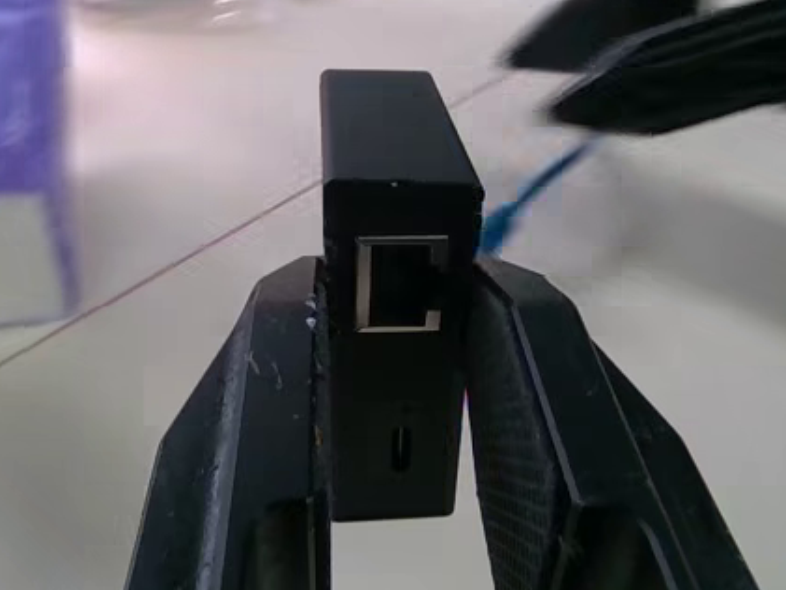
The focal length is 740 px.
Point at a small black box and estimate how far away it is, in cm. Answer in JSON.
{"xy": [404, 196], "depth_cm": 8.6}
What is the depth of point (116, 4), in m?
0.39
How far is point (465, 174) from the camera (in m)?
0.09
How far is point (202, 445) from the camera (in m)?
0.07
